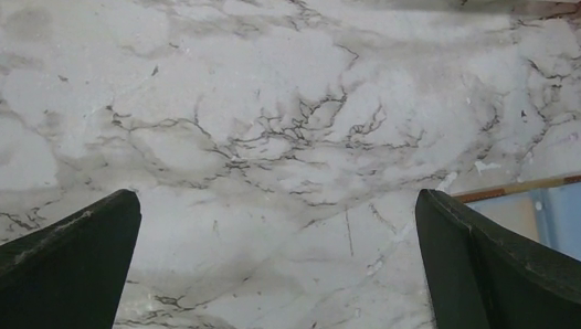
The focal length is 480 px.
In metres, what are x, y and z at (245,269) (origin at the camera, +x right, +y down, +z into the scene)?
(-0.027, 0.065, 0.300)

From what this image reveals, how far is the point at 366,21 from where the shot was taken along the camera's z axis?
30.5 centimetres

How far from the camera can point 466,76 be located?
310 millimetres

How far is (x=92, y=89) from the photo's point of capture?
29.3 cm

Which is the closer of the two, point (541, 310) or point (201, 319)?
point (541, 310)

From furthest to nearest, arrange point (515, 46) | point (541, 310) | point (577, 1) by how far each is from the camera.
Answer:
1. point (515, 46)
2. point (577, 1)
3. point (541, 310)

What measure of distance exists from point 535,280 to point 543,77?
0.279 metres

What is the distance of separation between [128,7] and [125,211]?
201 millimetres

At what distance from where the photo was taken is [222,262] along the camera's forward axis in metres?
0.299

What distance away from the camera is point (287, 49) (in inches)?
11.88

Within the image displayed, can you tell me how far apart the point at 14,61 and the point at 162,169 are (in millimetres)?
111

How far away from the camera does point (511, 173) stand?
12.27 inches

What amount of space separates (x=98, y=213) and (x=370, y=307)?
223 millimetres

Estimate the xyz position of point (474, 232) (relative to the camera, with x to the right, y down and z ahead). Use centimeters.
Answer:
(4.1, 1.5, 10.5)

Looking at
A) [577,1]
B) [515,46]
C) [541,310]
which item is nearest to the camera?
[541,310]

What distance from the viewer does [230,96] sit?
0.299 metres

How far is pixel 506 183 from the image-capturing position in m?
0.311

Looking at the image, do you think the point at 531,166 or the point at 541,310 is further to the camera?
the point at 531,166

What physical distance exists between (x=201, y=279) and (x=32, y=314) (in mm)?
211

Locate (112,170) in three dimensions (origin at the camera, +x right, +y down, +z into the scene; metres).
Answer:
(-0.108, 0.003, 0.294)

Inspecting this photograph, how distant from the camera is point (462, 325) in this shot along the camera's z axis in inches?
4.40

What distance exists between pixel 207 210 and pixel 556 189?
225 millimetres

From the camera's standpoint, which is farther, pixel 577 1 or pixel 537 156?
pixel 537 156
